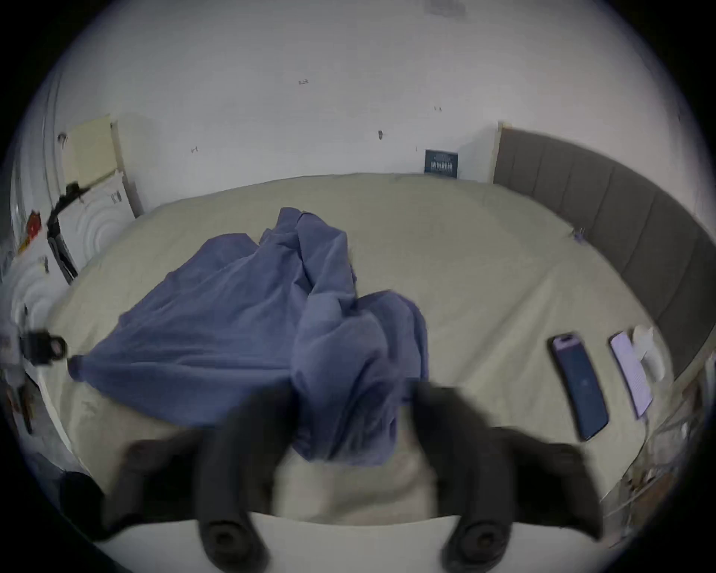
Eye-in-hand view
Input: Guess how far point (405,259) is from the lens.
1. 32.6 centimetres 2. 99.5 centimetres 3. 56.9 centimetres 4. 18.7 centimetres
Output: 1
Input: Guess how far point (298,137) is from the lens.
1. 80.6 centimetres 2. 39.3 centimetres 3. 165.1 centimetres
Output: 1
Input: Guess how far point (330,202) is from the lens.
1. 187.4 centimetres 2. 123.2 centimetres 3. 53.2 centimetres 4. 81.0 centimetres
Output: 3
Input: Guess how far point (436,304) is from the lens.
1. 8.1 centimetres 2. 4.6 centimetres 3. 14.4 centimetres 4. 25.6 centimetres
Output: 4
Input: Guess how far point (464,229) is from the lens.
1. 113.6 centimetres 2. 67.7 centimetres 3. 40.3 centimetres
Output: 3
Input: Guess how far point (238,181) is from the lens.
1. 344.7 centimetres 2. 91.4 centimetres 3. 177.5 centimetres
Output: 2
